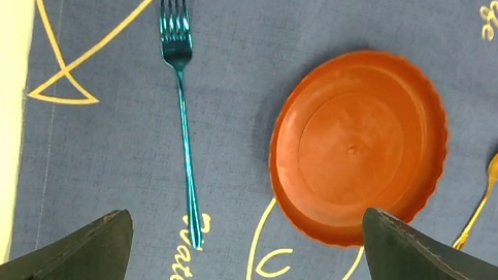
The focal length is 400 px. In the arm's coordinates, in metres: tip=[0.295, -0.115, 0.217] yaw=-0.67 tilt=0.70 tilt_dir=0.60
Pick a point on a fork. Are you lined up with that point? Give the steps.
Fork: at (174, 21)
Going straight down, the gripper lands at: (193, 141)
Error right in the image ≈ -0.011 m
Error up in the image ≈ 0.096 m
Image right, in the arm's axes = (cos(yaw), sin(yaw)) = (cos(-0.67), sin(-0.67)) = (0.784, -0.621)
Image up, in the arm's axes = (-sin(yaw), cos(yaw)) = (0.621, 0.784)
Move = error right × image right + error up × image up = -0.011 × (0.784, -0.621) + 0.096 × (0.621, 0.784) = (0.051, 0.082) m
New position = tip + move = (0.295, -0.115) + (0.051, 0.082) = (0.346, -0.033) m
Distance to move = √(0.051² + 0.082²) = 0.097 m
Lined up (within 0.02 m)? 0.097 ≥ 0.02, so no
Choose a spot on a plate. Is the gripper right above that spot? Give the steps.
Plate: at (358, 143)
Going straight down, the gripper lands at: (193, 141)
Error right in the image ≈ 0.149 m
Error up in the image ≈ -0.007 m
Image right, in the arm's axes = (cos(yaw), sin(yaw)) = (cos(-0.67), sin(-0.67)) = (0.784, -0.621)
Image up, in the arm's axes = (-sin(yaw), cos(yaw)) = (0.621, 0.784)
Move = error right × image right + error up × image up = 0.149 × (0.784, -0.621) + (-0.007) × (0.621, 0.784) = (0.112, -0.098) m
New position = tip + move = (0.295, -0.115) + (0.112, -0.098) = (0.407, -0.213) m
Distance to move = √(0.112² + (-0.098)²) = 0.149 m
Lined up (within 0.02 m)? 0.149 ≥ 0.02, so no
